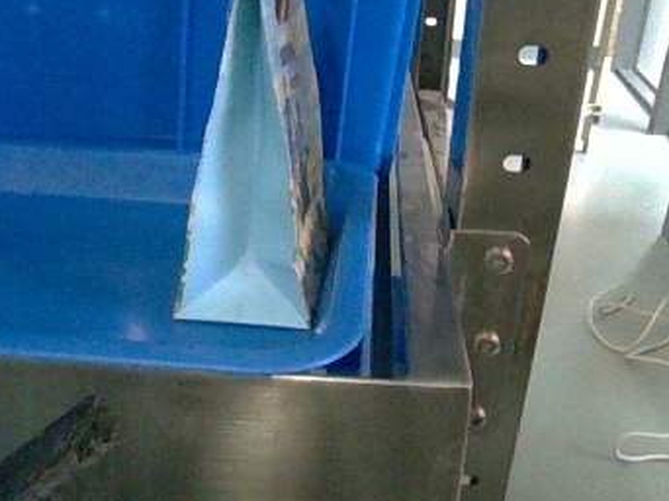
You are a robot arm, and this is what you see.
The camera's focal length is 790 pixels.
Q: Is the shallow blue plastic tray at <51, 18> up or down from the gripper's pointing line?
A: It's down.
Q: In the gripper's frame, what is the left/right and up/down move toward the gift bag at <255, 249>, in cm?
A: Shift 6.2cm to the left and 9.5cm down.
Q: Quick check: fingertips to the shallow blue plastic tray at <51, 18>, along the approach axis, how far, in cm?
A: 38.7cm.
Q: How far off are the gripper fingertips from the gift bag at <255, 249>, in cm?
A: I'd put it at 23.4cm.
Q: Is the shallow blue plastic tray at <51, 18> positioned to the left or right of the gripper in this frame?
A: Looks like left.
